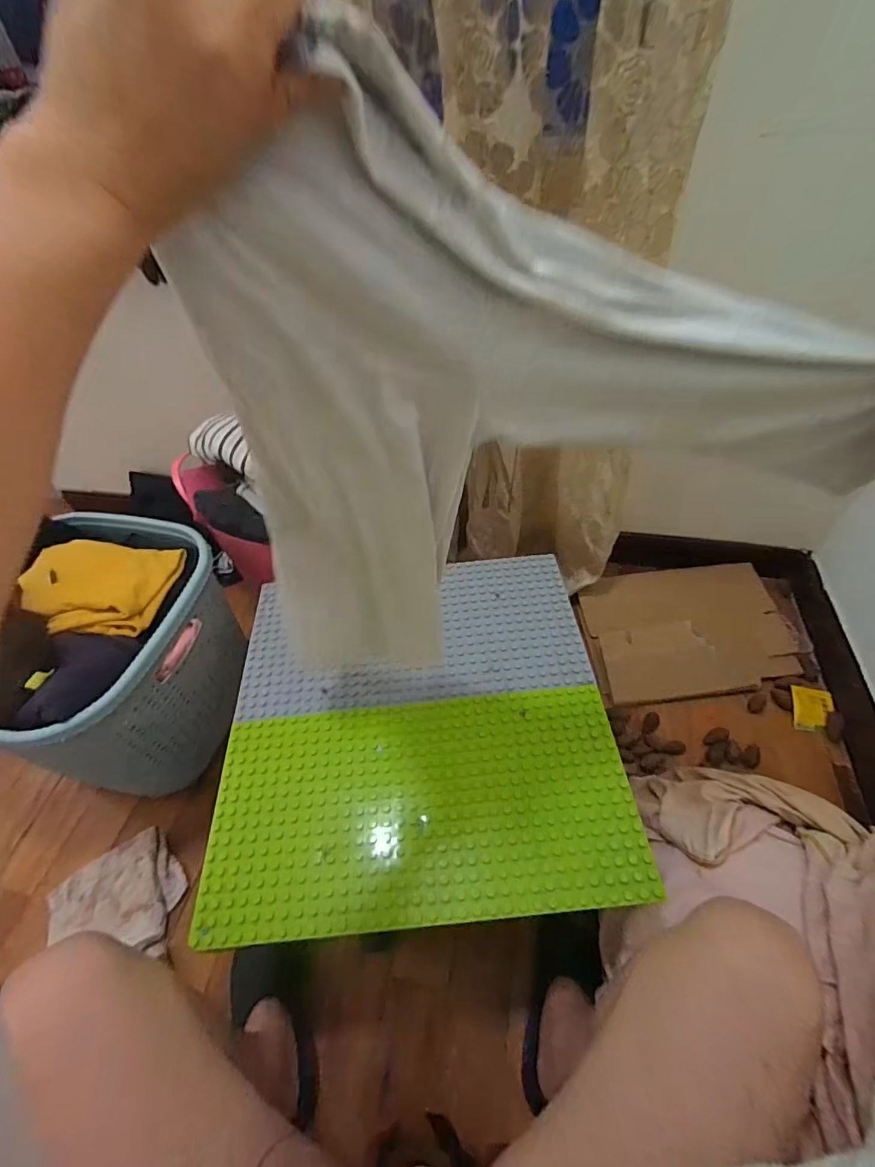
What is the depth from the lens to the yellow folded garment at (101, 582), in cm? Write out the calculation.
Edge pixels: (17, 581), (172, 587)
Actual span across the view ≈ 24.4 cm
Span in pixels = √((172 - 17)² + (587 - 581)²) = 155 px
Focal length ≈ 480 px
Depth = focal length · actual span / span in pixels = 480 · 24.4 / 155 = 75.6 cm
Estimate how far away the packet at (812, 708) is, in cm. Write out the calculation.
Edge pixels: (812, 687), (812, 731)
Actual span across the view ≈ 8.9 cm
Span in pixels = 731 - 687 = 44 px
Depth = focal length · actual span / span in pixels = 480 · 8.9 / 44 = 97.1 cm
